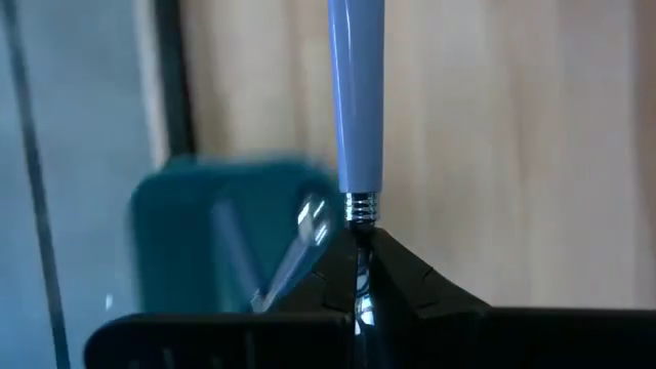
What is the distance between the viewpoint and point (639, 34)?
0.684 feet

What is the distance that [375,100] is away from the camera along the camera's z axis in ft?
0.305

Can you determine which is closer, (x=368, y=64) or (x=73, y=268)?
(x=368, y=64)

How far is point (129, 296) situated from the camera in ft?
1.020

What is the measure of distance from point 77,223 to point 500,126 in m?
0.379

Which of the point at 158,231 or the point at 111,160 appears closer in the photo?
the point at 158,231

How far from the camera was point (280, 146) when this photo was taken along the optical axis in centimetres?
26.5

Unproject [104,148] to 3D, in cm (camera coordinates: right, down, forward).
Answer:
(-20.6, -3.6, 30.0)

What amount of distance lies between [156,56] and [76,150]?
0.128 m

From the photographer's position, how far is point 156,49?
0.263 meters

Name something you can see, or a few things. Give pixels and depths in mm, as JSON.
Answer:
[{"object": "teal bin", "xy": [221, 241], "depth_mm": 276}, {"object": "lavender-handled utensil", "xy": [357, 103], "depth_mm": 92}]

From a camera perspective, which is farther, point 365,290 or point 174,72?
point 174,72

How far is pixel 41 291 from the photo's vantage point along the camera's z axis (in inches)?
13.09

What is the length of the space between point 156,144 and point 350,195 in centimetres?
23.1

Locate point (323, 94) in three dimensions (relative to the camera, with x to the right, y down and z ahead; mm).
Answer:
(-5, -71, 255)

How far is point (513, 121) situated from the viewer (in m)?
0.228

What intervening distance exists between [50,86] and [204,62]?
16.1 centimetres

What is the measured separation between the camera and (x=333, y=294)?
0.063 metres
